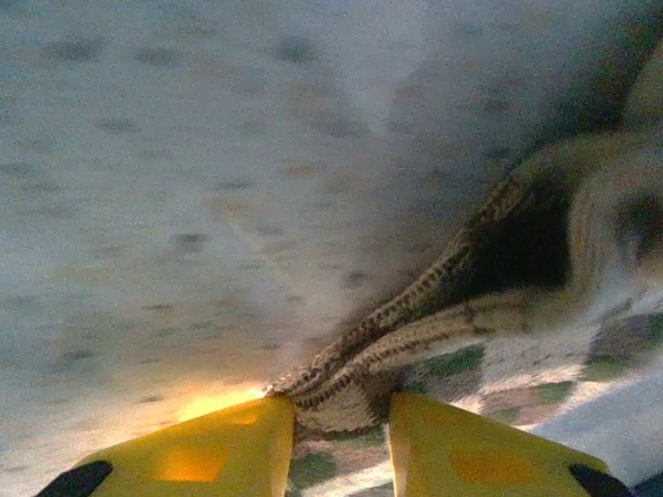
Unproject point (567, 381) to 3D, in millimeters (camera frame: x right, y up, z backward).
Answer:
(53, -30, -102)

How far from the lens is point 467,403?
100mm

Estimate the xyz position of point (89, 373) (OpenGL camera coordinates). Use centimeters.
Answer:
(-3.6, -1.8, -6.7)

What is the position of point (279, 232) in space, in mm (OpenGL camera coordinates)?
(-7, 2, -61)

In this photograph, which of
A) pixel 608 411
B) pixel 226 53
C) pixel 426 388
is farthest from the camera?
pixel 608 411

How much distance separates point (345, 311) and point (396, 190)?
0.026 m

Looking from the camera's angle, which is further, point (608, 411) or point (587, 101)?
point (608, 411)

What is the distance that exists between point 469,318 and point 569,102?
0.113 ft

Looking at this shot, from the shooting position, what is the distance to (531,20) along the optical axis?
52 millimetres

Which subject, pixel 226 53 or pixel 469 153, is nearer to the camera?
pixel 226 53

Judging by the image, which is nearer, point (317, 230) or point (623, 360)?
point (317, 230)

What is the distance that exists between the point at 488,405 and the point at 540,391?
0.012 metres

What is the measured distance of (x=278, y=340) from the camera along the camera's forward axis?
3.09 inches

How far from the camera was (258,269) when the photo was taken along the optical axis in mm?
65

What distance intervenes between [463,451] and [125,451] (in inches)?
1.98

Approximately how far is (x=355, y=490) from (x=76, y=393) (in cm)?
8.1

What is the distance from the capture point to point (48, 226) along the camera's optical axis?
49 millimetres

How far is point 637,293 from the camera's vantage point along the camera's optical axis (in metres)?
0.065

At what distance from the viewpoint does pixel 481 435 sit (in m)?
0.071

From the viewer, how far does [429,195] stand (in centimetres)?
6.6

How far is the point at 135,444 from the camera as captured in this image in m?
0.068

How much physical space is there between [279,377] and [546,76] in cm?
6.7

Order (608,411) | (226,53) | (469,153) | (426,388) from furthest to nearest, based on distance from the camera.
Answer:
(608,411), (426,388), (469,153), (226,53)
